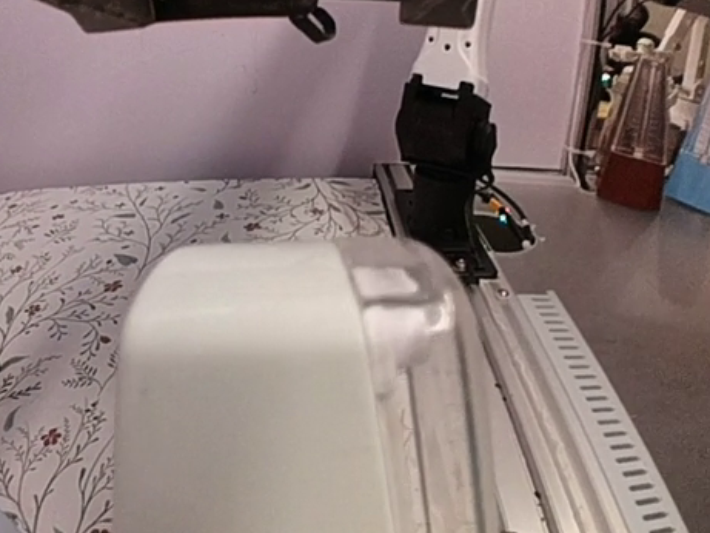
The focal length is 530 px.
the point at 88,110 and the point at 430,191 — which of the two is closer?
the point at 430,191

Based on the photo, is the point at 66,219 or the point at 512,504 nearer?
the point at 512,504

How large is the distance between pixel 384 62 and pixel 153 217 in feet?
1.155

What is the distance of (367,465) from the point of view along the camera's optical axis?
70mm

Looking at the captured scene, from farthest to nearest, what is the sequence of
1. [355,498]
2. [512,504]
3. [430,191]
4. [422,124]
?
[430,191]
[422,124]
[512,504]
[355,498]

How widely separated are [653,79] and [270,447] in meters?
0.716

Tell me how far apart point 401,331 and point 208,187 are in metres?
0.598

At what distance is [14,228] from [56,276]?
0.524ft

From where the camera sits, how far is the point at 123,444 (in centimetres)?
6.7

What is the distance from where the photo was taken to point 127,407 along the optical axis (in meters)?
0.070

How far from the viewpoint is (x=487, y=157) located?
454 millimetres

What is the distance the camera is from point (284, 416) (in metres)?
0.071

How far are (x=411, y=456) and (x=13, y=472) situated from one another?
285 millimetres

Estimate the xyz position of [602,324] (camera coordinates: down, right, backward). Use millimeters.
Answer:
(45, 208, -404)

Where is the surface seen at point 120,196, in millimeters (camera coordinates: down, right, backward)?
(-92, -295, -616)

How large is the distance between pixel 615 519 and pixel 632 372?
141mm

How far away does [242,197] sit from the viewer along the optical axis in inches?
23.93

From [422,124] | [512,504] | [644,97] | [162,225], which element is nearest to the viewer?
[512,504]

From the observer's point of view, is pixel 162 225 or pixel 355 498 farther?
pixel 162 225

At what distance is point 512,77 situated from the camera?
0.668 meters

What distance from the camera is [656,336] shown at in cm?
39.1

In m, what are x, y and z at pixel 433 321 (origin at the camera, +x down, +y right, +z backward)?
(0.008, 0.012, -0.081)

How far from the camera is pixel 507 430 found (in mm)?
303
